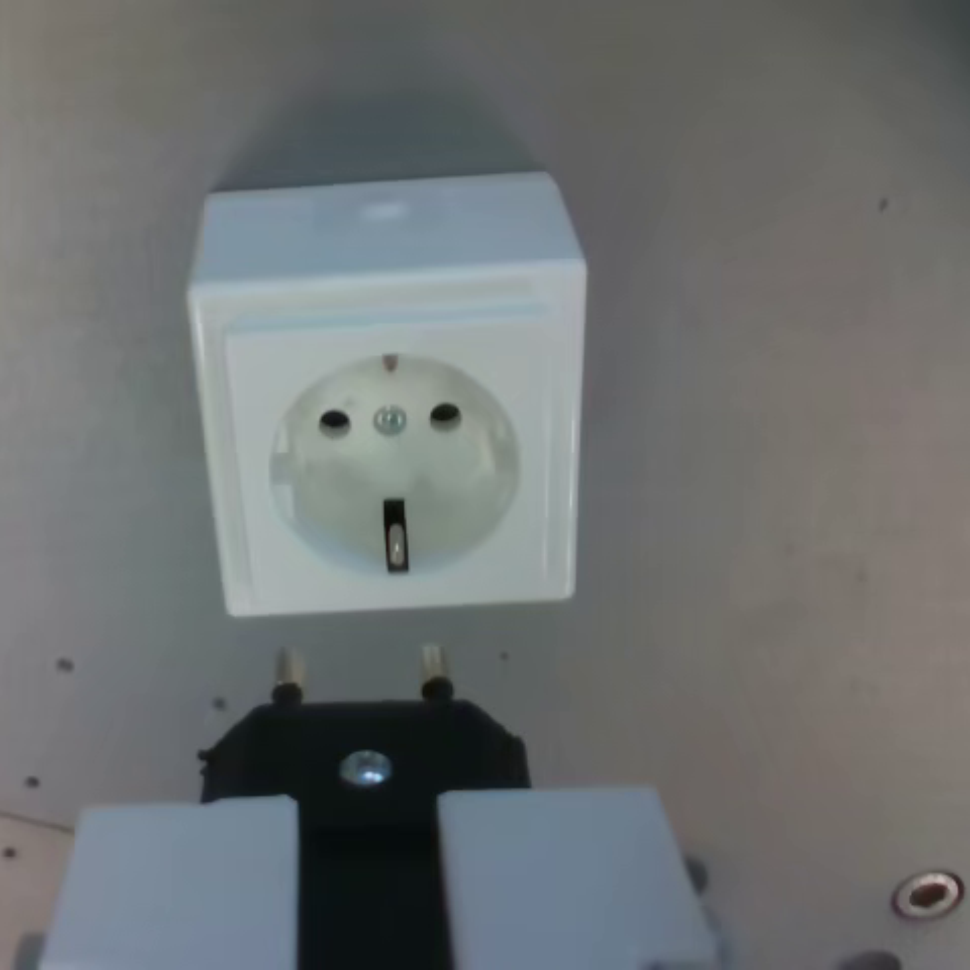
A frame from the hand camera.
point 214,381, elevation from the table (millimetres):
50
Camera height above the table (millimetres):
224
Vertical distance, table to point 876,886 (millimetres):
0
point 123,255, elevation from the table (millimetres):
0
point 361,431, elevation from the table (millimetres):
33
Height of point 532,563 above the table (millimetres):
50
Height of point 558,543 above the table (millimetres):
50
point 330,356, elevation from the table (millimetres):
51
